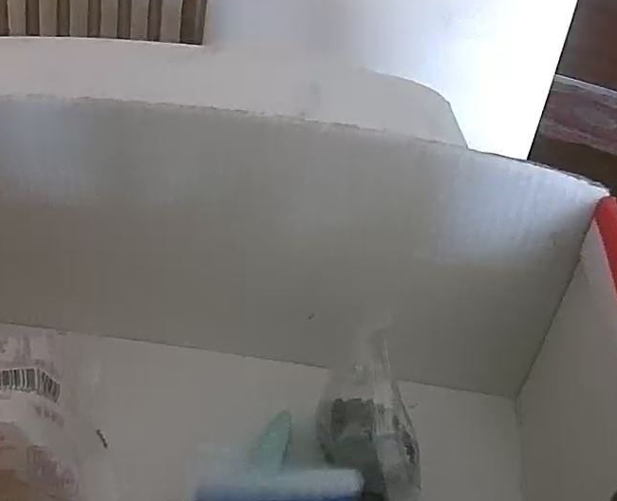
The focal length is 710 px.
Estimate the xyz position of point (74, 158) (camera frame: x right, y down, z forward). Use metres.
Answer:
(-0.082, -0.035, 0.243)

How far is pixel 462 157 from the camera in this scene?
0.231 metres

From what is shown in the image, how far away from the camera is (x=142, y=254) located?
0.265 m

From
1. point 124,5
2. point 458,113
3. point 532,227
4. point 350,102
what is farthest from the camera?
point 458,113

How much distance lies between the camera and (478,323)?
26.7 centimetres

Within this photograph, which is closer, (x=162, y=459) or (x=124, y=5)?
(x=162, y=459)

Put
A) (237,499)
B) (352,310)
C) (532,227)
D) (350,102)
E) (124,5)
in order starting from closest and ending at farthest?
(237,499) → (532,227) → (352,310) → (350,102) → (124,5)

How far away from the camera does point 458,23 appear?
3.831 ft

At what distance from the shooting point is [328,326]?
27.7 cm

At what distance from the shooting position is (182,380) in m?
0.276

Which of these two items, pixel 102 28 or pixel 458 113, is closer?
pixel 102 28

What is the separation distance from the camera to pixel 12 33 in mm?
1119

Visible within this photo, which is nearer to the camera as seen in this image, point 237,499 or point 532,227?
point 237,499

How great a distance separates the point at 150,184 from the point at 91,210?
26mm

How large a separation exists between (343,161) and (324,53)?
1035mm

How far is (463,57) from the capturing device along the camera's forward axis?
1.204 metres

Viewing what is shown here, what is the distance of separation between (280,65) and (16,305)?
0.331 metres

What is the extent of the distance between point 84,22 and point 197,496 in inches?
45.23

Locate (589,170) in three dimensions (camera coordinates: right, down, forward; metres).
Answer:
(0.906, -0.297, 2.192)

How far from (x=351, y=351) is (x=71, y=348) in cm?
11.6

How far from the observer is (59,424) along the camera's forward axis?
21.9cm

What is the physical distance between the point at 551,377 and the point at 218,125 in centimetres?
14.8

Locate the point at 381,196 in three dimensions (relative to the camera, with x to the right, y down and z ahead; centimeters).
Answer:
(2.5, -1.9, 24.3)
